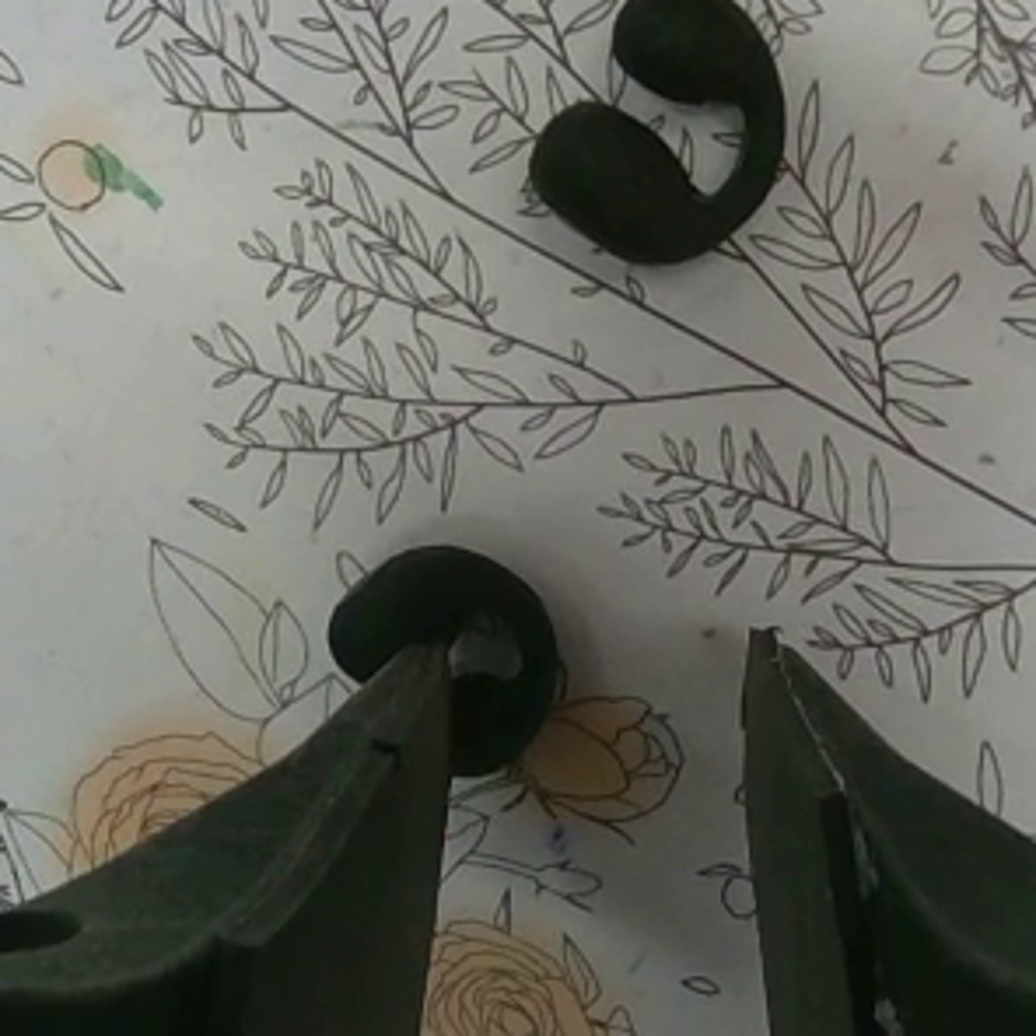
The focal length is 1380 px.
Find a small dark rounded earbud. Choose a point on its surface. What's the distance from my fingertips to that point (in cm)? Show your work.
Where the fingertips would meet: pixel (597, 675), depth ≈ 14.9 cm
Small dark rounded earbud: pixel (684, 43), depth ≈ 13.2 cm
Ahead = object depth - fingertip depth = 13.2 - 14.9 = -1.7 cm
Right of the fingertips ≈ 0.9 cm
Down from the fingertips ≈ -6.3 cm
Straight-line distance = √(ahead² + right² + down²) = √((-1.7)² + 0.9² + (-6.3)²) = 6.6 cm
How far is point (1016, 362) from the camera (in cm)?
14.2
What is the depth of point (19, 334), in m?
0.165
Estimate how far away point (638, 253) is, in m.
0.138
